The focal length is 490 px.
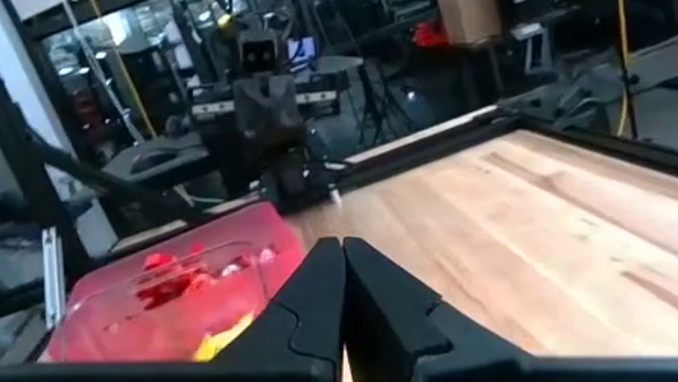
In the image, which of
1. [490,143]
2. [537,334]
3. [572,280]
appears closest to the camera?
[537,334]

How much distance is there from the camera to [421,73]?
12.394ft

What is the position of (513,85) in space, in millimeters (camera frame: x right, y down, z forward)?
(1286, -782, 3744)

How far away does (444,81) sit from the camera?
12.492 ft

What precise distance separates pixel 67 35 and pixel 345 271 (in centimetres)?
395.4

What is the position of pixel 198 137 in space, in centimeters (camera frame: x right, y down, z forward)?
(-36.2, -13.7, 124.1)

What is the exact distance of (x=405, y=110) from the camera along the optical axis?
3828mm

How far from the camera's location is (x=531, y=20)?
7.456 feet

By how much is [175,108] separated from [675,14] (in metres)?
3.889

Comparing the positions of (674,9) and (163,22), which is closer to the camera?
(163,22)

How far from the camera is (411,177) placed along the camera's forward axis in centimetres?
75.1

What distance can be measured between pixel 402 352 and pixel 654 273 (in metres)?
0.402

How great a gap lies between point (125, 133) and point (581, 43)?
3.269 metres

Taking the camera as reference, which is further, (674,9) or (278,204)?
(674,9)

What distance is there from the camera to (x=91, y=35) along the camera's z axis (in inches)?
132.25

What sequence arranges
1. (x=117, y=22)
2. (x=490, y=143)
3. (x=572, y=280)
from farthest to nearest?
1. (x=117, y=22)
2. (x=490, y=143)
3. (x=572, y=280)

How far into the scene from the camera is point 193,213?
0.750 metres

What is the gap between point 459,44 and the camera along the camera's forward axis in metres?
2.469

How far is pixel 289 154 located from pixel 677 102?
3.056 meters

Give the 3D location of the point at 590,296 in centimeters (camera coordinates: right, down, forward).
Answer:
(18.9, 7.9, 39.0)

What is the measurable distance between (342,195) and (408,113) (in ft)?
10.378

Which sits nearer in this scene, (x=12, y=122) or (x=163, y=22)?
(x=12, y=122)

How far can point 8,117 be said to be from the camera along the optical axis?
656mm
